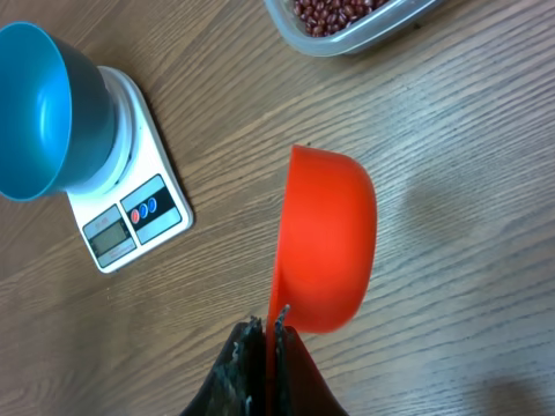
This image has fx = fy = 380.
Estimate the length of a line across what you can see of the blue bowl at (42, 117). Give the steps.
Actual size: about 16.3 cm
Edges: (9, 24), (64, 188)
Size in the image = sqrt((64 - 9)^2 + (188 - 24)^2) = 173 px
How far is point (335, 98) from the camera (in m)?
0.317
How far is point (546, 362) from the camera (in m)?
0.258
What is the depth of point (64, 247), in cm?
49.4
